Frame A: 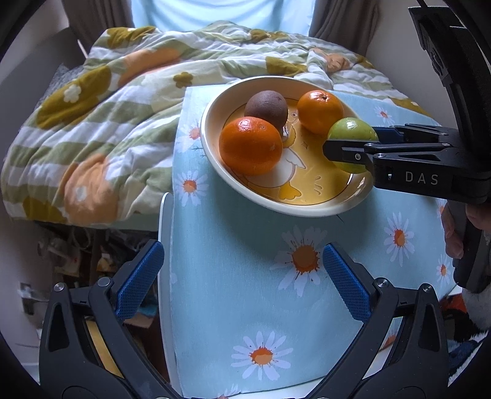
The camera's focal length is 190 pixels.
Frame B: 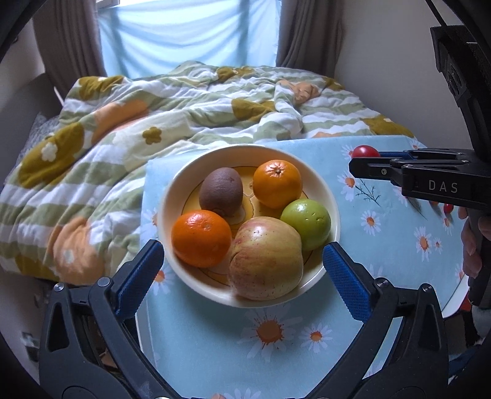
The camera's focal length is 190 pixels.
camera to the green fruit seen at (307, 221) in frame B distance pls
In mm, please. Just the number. 164
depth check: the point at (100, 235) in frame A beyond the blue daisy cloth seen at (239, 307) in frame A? yes
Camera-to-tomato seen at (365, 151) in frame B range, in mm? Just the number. 152
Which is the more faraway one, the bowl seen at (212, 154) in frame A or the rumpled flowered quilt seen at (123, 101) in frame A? rumpled flowered quilt
